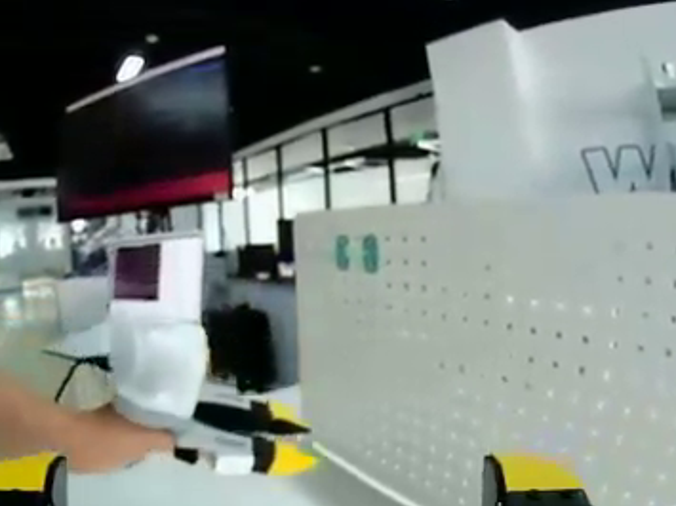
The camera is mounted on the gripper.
Taking the spot at (516,248) as the reference, how far behind it is the spot at (448,63) in depth?
244.9 centimetres
What's the depth to the spot at (339,467)?
53.2 centimetres
Looking at this photo, what's the depth of the spot at (577,69)?
223.0 centimetres
Measure how far the spot at (197,252) and the spot at (516,248) are from each other.
79.0 centimetres
the depth at the spot at (507,311)?
34.1 centimetres
How far is the spot at (237,366) from where the picture was taken?
268.5 centimetres
For this image, determine the depth of the spot at (197,252).
94.3 centimetres
